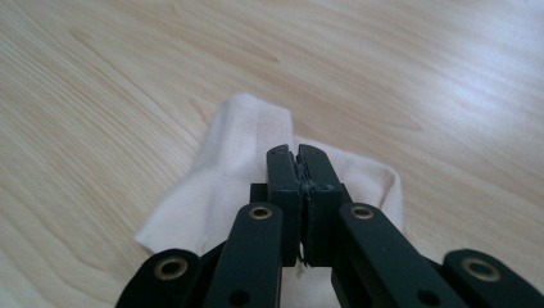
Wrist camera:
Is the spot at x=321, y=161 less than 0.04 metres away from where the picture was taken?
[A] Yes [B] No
[B] No
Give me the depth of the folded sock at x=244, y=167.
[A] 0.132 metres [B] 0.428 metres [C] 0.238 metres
[A] 0.132 metres
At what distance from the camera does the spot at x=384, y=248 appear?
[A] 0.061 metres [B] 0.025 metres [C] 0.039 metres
[A] 0.061 metres
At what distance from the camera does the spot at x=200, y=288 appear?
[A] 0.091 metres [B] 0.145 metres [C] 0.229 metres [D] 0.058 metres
[D] 0.058 metres
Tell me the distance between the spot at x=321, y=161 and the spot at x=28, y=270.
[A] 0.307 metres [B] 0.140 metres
[B] 0.140 metres
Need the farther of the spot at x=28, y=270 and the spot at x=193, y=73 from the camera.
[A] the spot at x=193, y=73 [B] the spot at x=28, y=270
[A] the spot at x=193, y=73
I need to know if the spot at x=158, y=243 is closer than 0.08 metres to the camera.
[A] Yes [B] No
[B] No
